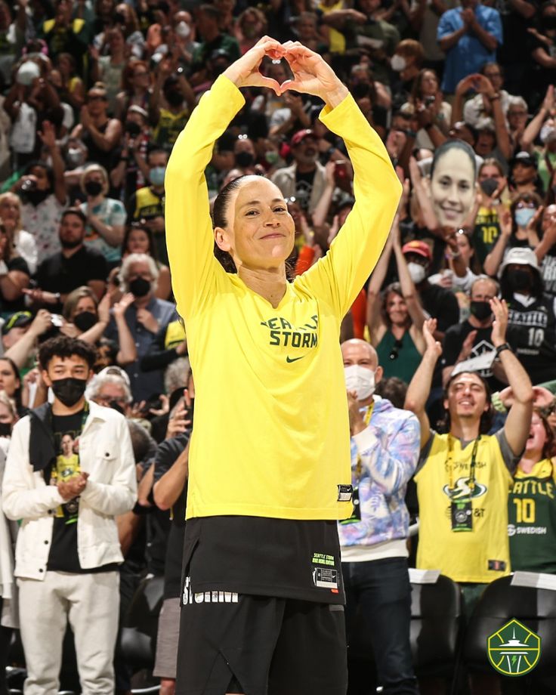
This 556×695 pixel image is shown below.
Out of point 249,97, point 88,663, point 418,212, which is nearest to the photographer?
point 88,663

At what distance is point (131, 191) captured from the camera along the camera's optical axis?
12.0 meters

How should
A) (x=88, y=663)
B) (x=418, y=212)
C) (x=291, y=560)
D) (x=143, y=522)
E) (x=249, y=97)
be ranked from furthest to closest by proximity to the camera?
(x=249, y=97) > (x=418, y=212) > (x=143, y=522) > (x=88, y=663) > (x=291, y=560)

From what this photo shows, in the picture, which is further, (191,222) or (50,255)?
(50,255)

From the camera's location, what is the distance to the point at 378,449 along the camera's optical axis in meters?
5.45

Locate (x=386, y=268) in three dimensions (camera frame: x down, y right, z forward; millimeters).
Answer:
(-558, 767, 8625)

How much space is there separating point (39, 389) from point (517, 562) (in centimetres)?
284

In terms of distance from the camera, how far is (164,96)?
40.3 ft

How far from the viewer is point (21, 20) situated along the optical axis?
14.0 m

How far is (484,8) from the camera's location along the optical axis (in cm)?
1286

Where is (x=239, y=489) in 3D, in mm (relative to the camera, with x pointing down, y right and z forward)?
(338, -91, 2912)

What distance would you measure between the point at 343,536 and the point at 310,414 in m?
2.50

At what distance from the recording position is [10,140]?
12555 mm

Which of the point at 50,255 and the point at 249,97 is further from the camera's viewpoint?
the point at 249,97

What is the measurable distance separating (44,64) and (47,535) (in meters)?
8.45

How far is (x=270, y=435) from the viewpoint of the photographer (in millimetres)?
2934

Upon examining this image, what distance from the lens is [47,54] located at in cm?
1385

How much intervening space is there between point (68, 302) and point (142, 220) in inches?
76.1

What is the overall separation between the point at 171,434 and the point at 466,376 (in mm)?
1556

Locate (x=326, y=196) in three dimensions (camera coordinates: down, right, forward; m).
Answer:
(-1.18, 0.38, 9.52)

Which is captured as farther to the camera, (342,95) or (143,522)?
(143,522)

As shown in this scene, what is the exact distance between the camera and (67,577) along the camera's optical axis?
5539 mm

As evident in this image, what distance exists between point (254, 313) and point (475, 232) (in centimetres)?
660
